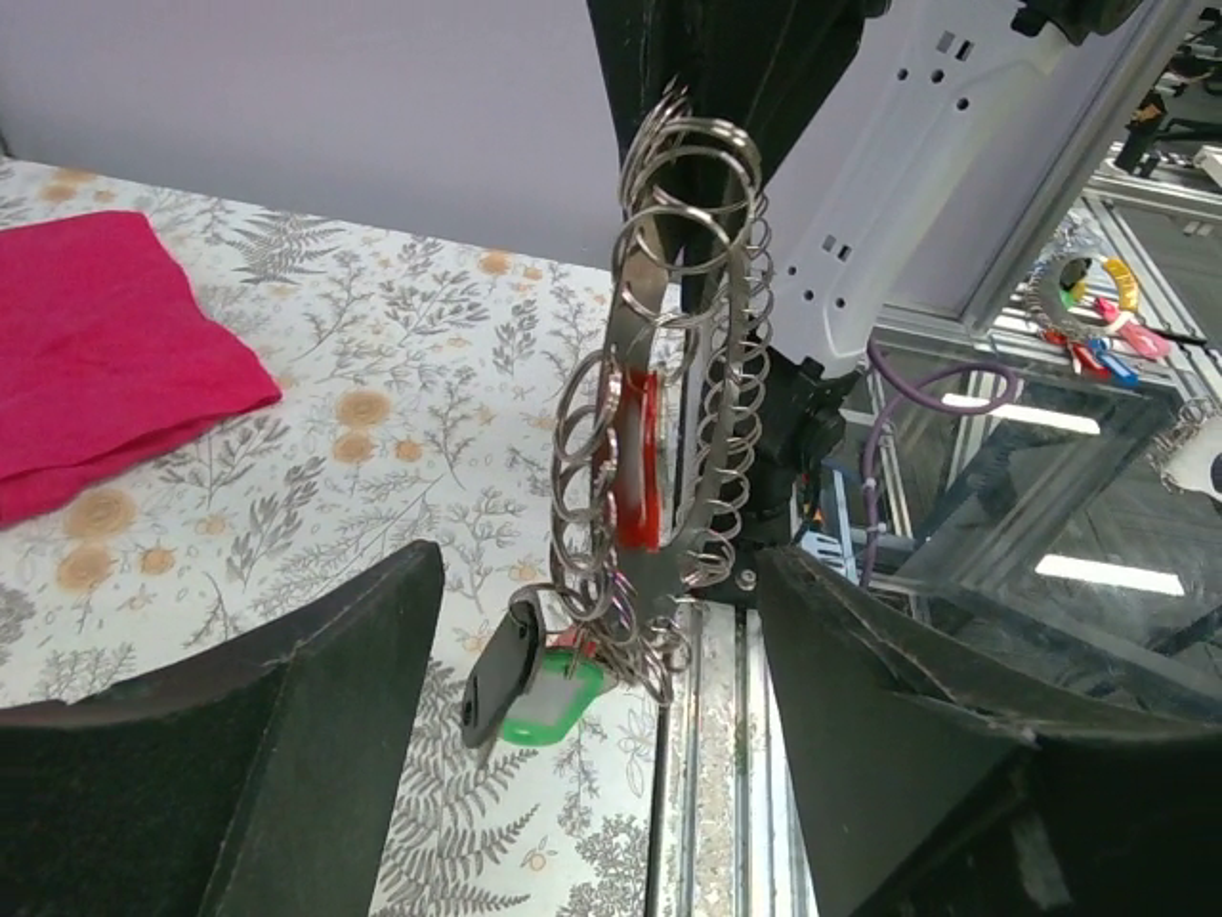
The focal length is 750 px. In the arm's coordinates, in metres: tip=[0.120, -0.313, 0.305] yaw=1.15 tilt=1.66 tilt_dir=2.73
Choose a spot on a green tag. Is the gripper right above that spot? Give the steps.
Green tag: at (562, 696)
Going straight down, the gripper lands at: (595, 569)
Gap right in the picture ~ -0.002 m
Gap up in the picture ~ -0.004 m
Picture right, in the arm's axes = (cos(yaw), sin(yaw)) = (cos(1.15), sin(1.15)) = (0.408, 0.913)
Picture up, in the arm's axes = (-sin(yaw), cos(yaw)) = (-0.913, 0.408)
Move = gap right * picture right + gap up * picture up = -0.002 * (0.408, 0.913) + (-0.004) * (-0.913, 0.408) = (0.003, -0.003) m
New position = tip + move = (0.120, -0.313) + (0.003, -0.003) = (0.123, -0.316) m
Distance to move = sqrt(0.003**2 + (-0.003)**2) = 0.004 m
Lined up (within 0.02 m)? 0.004 < 0.02, so yes
